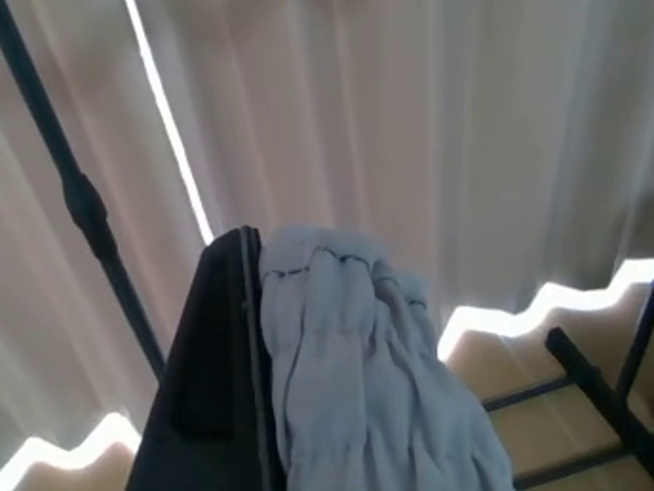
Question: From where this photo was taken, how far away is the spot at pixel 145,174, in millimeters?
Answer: 901

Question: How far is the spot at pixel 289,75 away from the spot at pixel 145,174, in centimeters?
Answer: 25.3

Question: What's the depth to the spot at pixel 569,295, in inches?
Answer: 55.3

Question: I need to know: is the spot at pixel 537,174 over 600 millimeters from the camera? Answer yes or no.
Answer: yes

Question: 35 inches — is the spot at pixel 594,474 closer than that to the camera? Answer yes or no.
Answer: no

